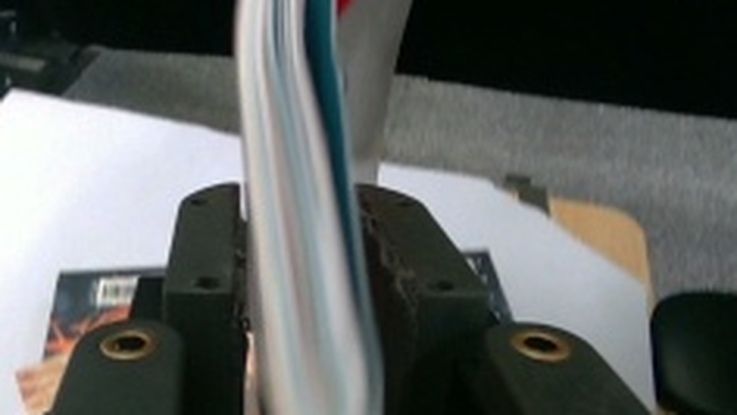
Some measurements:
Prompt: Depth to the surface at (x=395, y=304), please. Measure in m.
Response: I'd estimate 0.088m.

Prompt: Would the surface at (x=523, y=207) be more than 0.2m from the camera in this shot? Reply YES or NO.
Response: YES.

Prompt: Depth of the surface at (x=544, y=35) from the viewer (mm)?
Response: I'd say 1256mm.

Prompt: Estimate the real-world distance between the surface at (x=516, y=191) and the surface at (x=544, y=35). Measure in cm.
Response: Looks like 82.4cm.

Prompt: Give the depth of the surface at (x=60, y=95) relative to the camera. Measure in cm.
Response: Close to 168.5cm.

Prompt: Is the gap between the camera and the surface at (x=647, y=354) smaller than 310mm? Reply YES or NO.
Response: NO.

